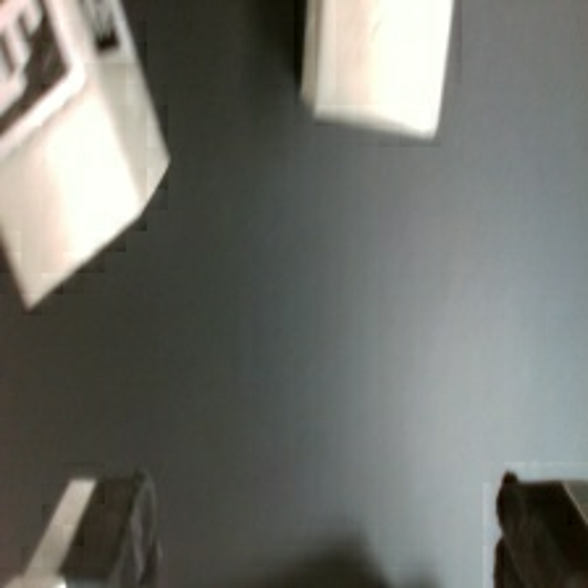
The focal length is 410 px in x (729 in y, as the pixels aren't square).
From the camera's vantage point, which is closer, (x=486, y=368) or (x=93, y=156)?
(x=93, y=156)

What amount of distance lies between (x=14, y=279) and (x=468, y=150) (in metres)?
0.145

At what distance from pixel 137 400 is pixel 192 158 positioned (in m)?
0.050

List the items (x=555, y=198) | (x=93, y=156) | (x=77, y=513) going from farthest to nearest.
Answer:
(x=555, y=198), (x=93, y=156), (x=77, y=513)

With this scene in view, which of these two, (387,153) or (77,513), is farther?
(387,153)

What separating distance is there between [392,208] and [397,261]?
11mm

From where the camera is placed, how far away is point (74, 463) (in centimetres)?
14.2

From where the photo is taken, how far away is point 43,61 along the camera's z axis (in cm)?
8.8

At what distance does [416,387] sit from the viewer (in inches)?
5.94

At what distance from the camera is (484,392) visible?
155 mm

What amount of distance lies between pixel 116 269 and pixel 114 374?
0.021 meters

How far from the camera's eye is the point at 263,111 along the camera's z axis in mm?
127

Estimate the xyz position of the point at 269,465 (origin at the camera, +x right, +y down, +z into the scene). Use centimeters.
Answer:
(-1.1, 3.6, 15.0)

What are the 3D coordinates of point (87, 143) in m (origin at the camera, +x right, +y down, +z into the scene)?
(-0.047, -0.018, 0.092)

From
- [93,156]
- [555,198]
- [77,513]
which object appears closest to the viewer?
[77,513]

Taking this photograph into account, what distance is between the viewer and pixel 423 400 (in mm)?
152

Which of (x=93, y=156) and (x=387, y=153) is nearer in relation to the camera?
(x=93, y=156)

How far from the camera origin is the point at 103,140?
3.65 inches

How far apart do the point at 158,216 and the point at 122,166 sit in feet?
0.113

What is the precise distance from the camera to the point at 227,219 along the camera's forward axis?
132mm

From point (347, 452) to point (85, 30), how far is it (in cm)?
11.1

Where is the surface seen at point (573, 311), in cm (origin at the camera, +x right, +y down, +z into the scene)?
(10.1, 0.4, 15.2)

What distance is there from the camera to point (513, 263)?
5.75 inches
